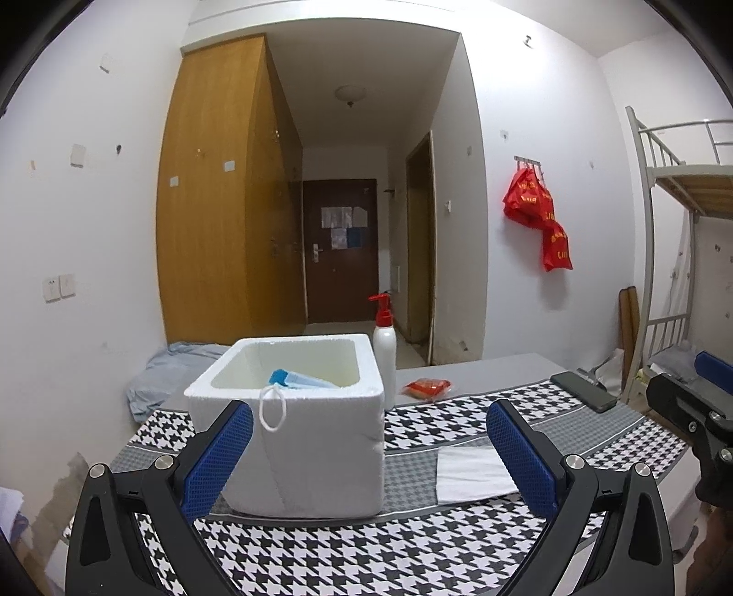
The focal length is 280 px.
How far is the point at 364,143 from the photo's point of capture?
337.5cm

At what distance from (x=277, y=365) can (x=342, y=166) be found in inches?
152.82

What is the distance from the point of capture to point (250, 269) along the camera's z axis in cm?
140.8

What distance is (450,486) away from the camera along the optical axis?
10.99 inches

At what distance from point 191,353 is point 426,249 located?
7.583 feet

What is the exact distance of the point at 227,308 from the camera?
1.38 meters

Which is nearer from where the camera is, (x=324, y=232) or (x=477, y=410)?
(x=477, y=410)

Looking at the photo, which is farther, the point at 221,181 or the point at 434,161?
the point at 434,161

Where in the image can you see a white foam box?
(302, 426)

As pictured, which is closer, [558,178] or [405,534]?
[405,534]

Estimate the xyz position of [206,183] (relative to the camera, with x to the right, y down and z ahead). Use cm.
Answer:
(-86.8, -72.8, 120.2)

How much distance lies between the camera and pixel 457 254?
1741mm

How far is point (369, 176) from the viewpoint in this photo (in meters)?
3.61

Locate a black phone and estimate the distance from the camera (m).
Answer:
(584, 390), 0.439 m

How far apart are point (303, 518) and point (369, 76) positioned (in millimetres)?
2680

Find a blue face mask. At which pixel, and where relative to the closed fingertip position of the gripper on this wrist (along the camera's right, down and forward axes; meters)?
(298,380), offset (-0.065, 0.022, 0.120)

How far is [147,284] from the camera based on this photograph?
3.838 ft

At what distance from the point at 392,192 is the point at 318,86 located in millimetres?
1777

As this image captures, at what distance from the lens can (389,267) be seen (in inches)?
155.00

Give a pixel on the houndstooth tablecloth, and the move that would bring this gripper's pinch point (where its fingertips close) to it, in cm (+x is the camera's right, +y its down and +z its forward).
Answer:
[366,550], offset (-0.2, 19.1, 7.7)

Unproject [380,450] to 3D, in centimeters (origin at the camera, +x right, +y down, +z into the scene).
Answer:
(1.1, 11.5, 23.0)
